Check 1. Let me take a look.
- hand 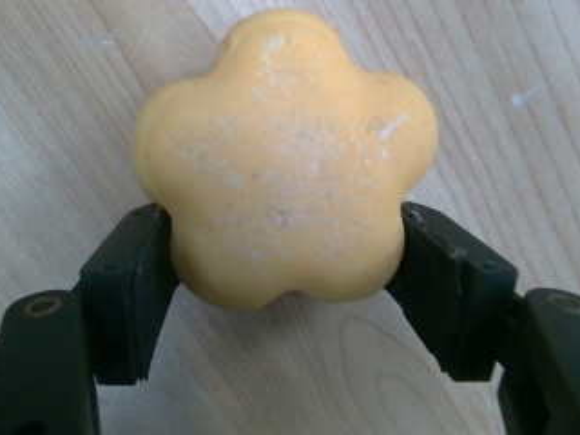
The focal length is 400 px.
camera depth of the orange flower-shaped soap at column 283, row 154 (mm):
71
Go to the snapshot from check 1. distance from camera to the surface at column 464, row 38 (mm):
113
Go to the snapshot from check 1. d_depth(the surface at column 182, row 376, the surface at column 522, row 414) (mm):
50
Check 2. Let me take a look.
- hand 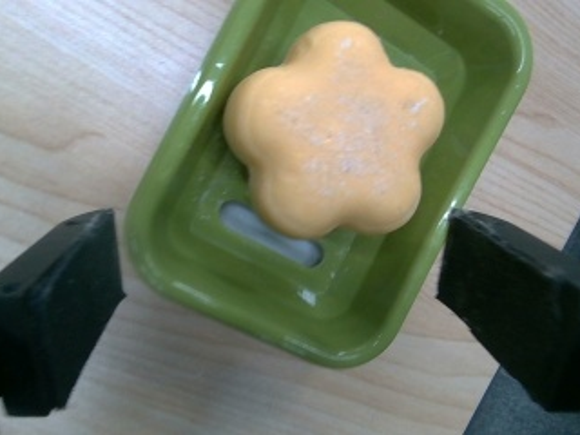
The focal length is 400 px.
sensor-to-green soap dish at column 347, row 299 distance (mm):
147
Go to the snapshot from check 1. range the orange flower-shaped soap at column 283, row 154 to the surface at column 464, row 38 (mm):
76
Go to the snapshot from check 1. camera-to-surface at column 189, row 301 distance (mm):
113
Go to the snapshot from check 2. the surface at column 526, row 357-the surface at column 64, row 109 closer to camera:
surface at column 526, row 357
